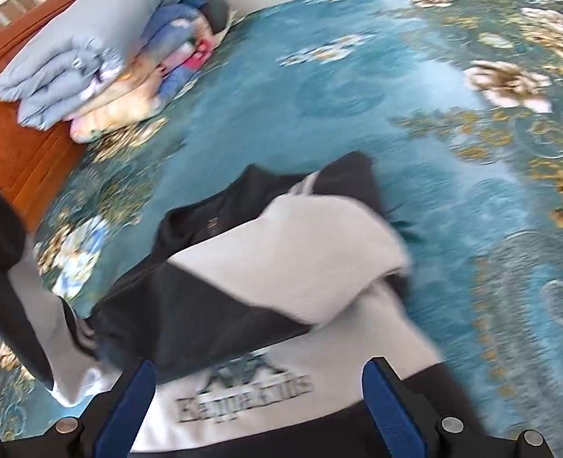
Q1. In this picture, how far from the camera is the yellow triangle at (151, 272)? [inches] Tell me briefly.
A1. I don't see any yellow triangle in this image.

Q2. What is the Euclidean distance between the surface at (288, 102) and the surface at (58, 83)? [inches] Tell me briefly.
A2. About 22.8 in, straight-line.

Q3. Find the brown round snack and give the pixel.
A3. I can't spot any brown round snack.

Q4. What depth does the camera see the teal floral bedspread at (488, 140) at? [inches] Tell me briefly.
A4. Looks like 12.2 in.

